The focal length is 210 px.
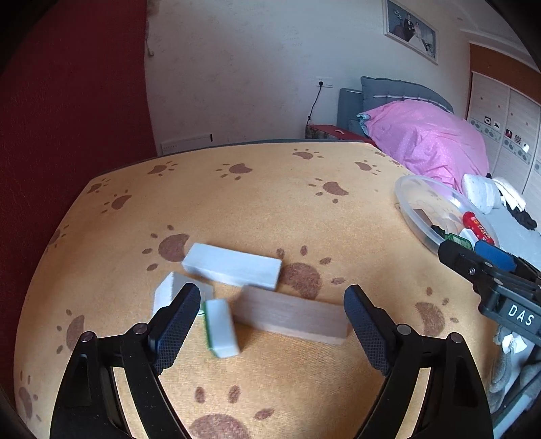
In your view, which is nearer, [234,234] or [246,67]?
[234,234]

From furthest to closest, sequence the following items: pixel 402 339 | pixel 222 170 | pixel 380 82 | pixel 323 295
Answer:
1. pixel 380 82
2. pixel 222 170
3. pixel 323 295
4. pixel 402 339

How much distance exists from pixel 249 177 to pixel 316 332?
0.258 metres

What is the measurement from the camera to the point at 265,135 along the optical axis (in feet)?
5.048

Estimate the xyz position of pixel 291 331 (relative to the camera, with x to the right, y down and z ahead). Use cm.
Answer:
(1.5, 7.4, 13.9)

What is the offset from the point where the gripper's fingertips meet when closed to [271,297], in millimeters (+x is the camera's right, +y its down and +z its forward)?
(0, 18, 28)

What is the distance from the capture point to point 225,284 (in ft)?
0.596

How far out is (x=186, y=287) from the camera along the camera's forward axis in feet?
0.333

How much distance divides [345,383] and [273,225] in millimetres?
181

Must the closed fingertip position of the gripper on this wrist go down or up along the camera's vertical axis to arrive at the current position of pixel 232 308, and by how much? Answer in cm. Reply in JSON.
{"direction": "down", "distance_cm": 2.6}

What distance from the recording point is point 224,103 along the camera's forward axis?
1.291m

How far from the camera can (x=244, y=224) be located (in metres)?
0.244

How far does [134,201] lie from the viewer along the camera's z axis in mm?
279

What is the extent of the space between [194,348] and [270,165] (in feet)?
1.030

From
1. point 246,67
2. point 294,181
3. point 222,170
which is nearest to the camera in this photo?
point 294,181

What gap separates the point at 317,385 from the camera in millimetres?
116

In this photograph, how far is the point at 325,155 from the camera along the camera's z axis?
0.416 meters

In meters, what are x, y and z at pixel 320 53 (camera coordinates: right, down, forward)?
(0.388, -1.400, 1.189)

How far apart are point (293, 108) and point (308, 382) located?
171.7 centimetres

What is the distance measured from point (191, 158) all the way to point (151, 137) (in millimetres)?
1131

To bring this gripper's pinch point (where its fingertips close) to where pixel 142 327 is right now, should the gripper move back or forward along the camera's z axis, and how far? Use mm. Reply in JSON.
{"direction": "back", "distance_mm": 64}

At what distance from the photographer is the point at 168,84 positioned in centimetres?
106.3

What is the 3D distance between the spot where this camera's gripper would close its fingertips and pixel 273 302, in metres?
0.032

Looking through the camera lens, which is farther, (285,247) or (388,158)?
(388,158)

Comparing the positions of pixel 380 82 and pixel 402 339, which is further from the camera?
pixel 380 82

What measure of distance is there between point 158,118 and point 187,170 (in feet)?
4.175

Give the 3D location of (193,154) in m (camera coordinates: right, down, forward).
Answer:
(-0.165, -0.160, 0.405)
